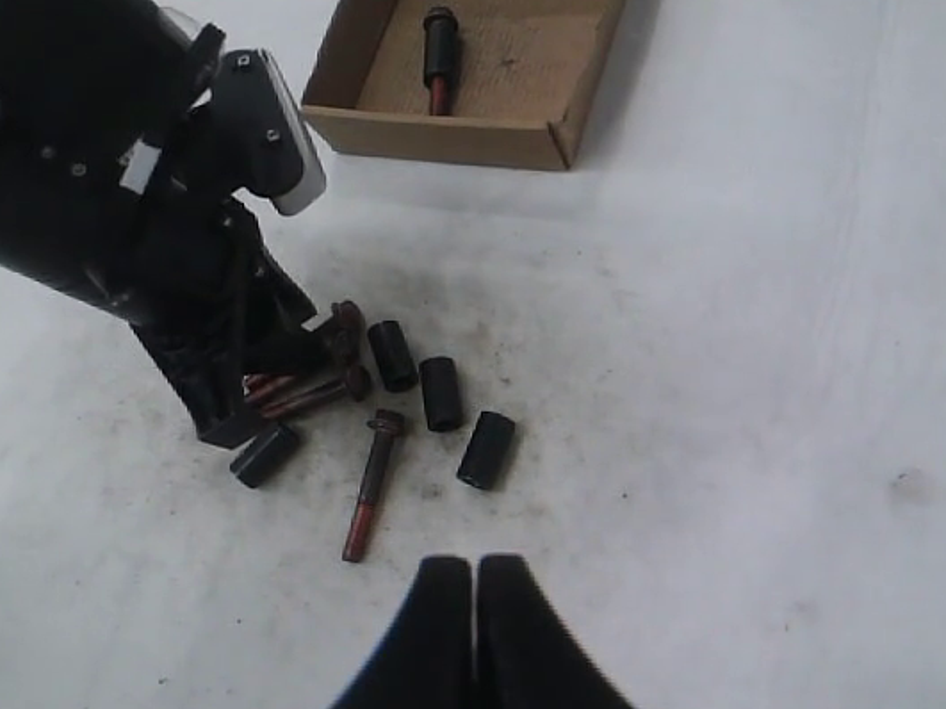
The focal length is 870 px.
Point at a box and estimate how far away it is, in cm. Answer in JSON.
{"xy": [537, 41], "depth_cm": 49.9}
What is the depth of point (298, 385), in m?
0.465
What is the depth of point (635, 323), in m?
0.416
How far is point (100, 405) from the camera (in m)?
0.508
